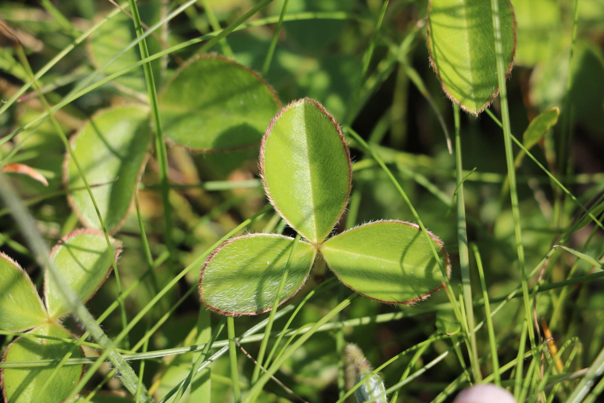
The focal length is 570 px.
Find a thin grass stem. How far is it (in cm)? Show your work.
Position in the image: (272, 313)
Endpoints: (252, 383), (298, 233)
Size in pixels = sqrt((298 - 252)**2 + (383 - 233)**2) = 157 px
Actual size ~ 2.7 cm
Distance = focal length * actual size / size in pixels = 570 * 2.7 / 157 = 9.8 cm
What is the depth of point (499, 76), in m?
0.103
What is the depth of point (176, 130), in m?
0.127
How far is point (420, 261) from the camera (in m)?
0.101
